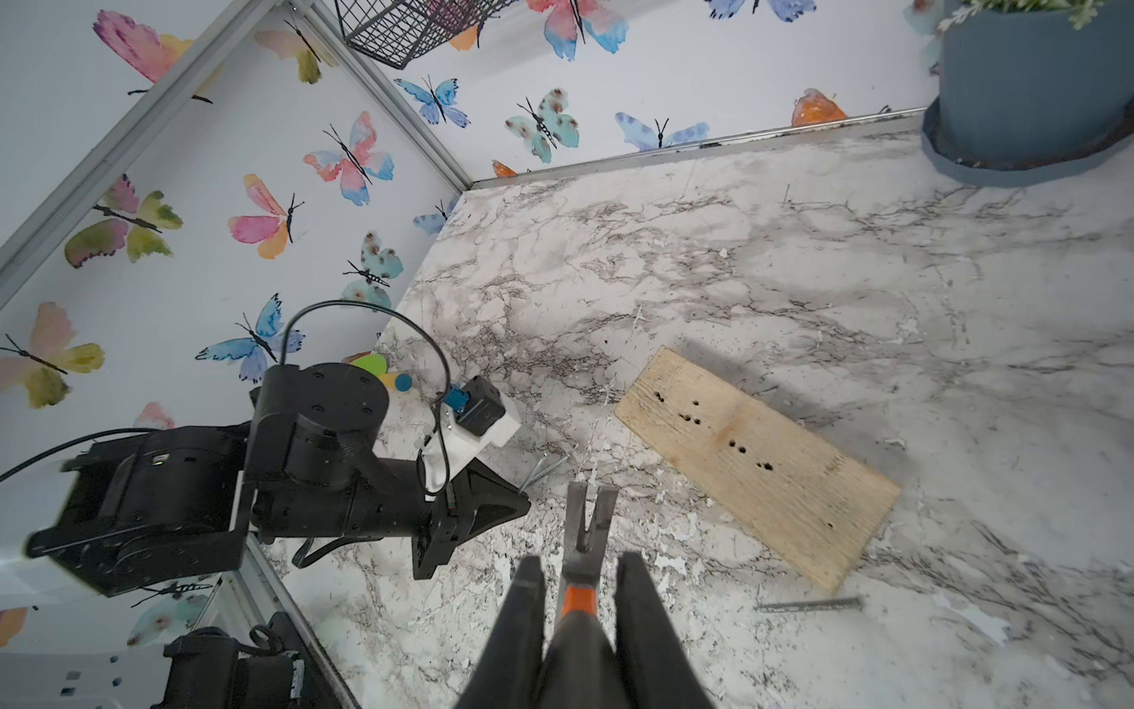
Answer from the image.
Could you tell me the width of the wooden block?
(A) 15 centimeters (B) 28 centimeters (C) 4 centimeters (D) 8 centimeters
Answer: D
